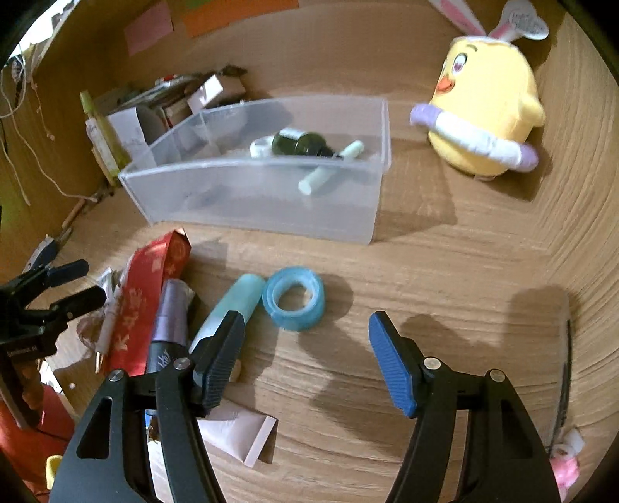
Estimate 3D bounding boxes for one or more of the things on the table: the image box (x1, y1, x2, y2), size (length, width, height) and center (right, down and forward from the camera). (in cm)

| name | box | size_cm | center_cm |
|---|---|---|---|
| blue tape roll | [262, 267, 325, 331] | [3.7, 3.7, 1.8] | [-0.9, 3.2, 15.0] |

